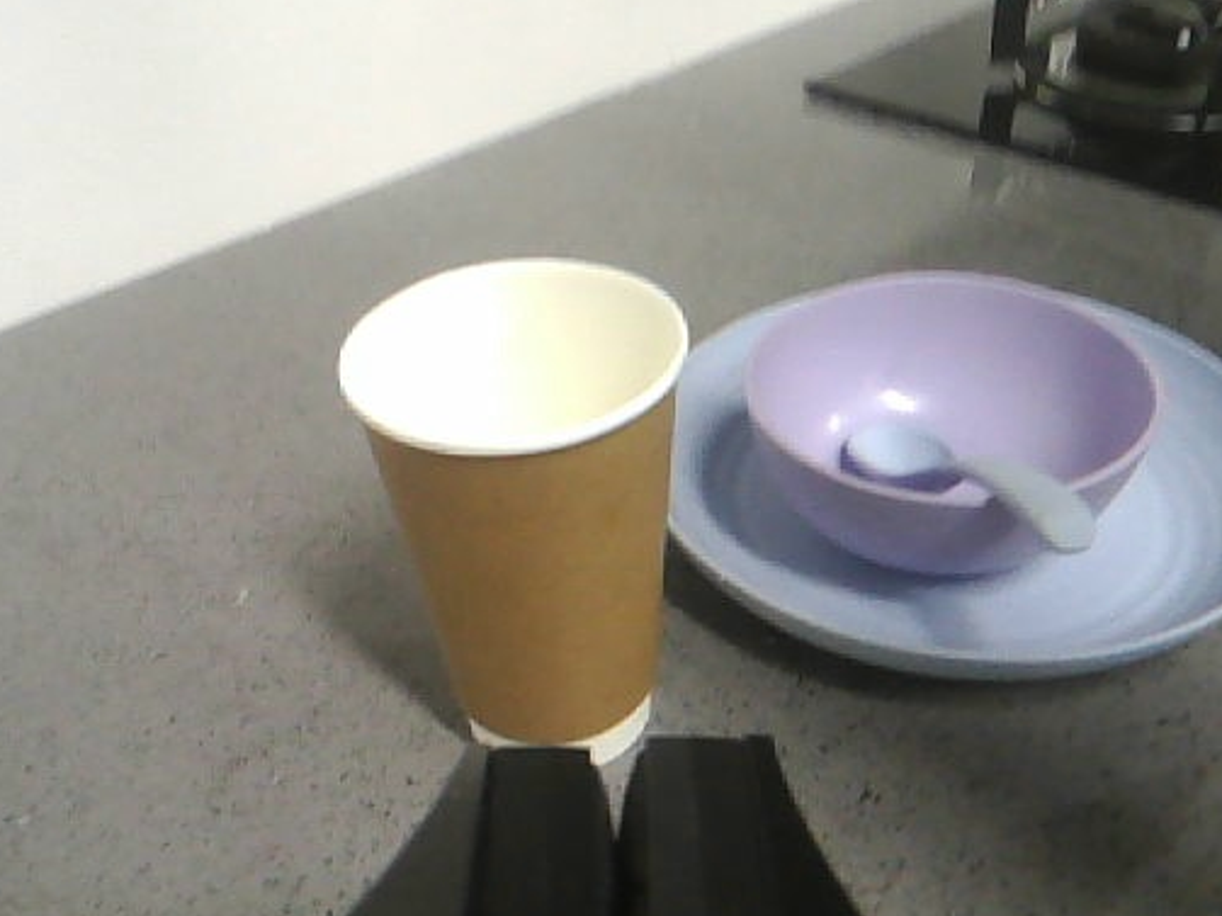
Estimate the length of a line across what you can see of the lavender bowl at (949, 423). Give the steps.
True span ≈ 12.5 cm
Edge pixels: (754, 423), (1155, 423)
Span in the image = 1155 - 754 = 401 px
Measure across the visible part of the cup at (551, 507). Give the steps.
True span ≈ 7.0 cm
Edge pixels: (390, 493), (663, 518)
Span in the image = sqrt((663 - 390)^2 + (518 - 493)^2) = 274 px
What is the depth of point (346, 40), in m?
0.666
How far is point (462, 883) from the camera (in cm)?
9.0
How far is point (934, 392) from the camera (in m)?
0.462
